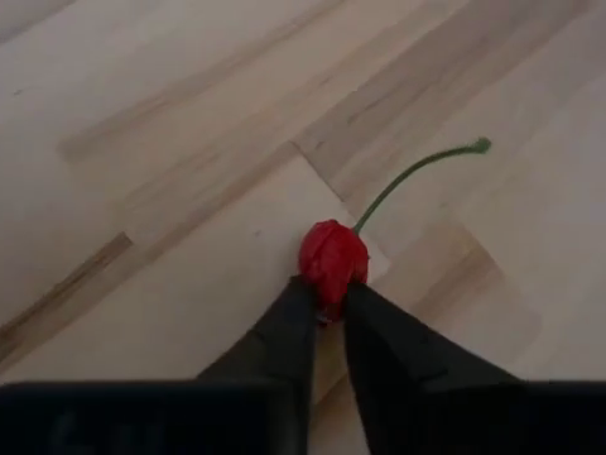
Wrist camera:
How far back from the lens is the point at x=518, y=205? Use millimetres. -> I'd estimate 127 mm.
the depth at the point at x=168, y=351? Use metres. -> The depth is 0.099 m.
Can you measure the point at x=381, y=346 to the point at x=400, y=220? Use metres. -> They're about 0.053 m apart.
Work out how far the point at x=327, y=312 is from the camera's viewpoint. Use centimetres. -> Close to 9.8 cm.
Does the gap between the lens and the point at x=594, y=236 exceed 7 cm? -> yes
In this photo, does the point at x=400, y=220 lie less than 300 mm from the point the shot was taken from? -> yes
